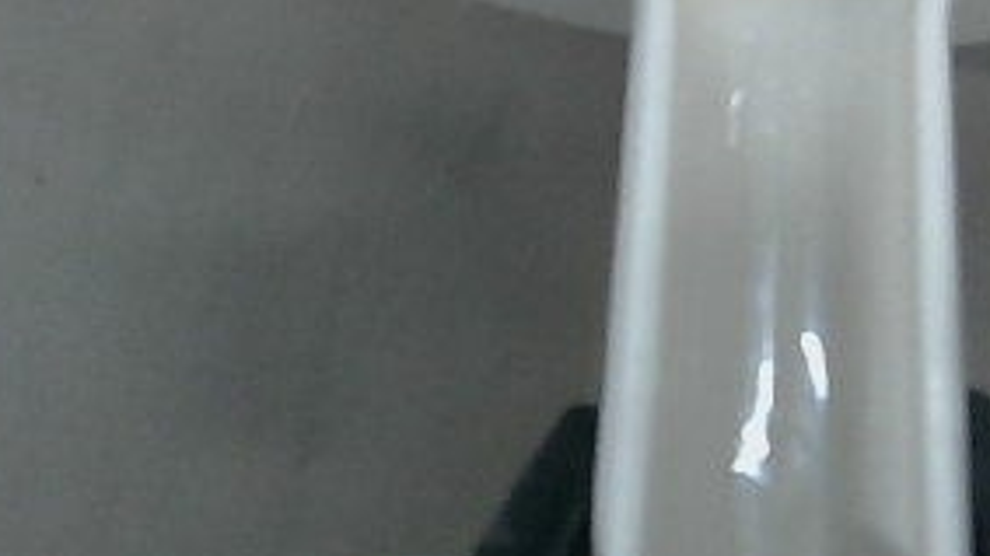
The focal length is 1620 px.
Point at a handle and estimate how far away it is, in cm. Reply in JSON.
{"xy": [781, 543], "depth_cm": 13.8}
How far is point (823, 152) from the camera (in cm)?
14.8
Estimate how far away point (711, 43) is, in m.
0.15
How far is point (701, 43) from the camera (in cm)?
15.1
